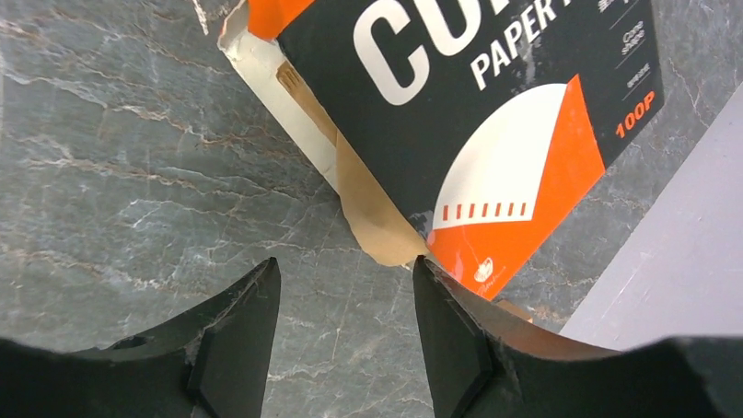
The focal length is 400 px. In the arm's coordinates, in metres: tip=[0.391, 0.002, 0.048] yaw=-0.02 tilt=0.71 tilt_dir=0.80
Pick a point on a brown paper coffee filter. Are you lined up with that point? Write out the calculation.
Brown paper coffee filter: pixel (391, 243)
Going straight down, the gripper lands at: (305, 231)
Gap right in the image ≈ 0.036 m
Gap up in the image ≈ -0.007 m
Image right, in the arm's axes = (cos(yaw), sin(yaw)) = (cos(-0.02), sin(-0.02)) = (1.000, -0.020)
Image up, in the arm's axes = (-sin(yaw), cos(yaw)) = (0.020, 1.000)
Move = gap right × image right + gap up × image up = 0.036 × (1.000, -0.020) + (-0.007) × (0.020, 1.000) = (0.036, -0.008) m
Target = tip + move = (0.391, 0.002) + (0.036, -0.008) = (0.427, -0.006) m
Length of the move = √(0.036² + (-0.008)²) = 0.037 m
Lined up (within 0.02 m)? 0.037 ≥ 0.02, so no
